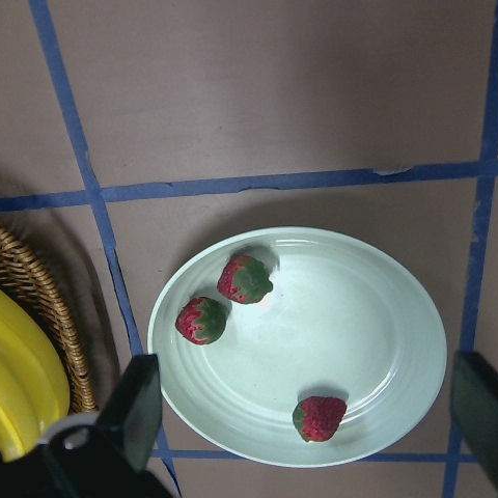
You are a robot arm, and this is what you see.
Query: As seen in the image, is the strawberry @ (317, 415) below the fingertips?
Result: yes
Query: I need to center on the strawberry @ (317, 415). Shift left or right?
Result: right
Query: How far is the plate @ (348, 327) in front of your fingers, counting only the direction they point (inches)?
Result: 6
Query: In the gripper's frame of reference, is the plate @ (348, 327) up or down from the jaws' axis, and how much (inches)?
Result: down 2
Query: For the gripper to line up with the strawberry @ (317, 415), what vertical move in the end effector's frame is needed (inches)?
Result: down 5
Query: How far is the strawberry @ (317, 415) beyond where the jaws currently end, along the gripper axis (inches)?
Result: 6
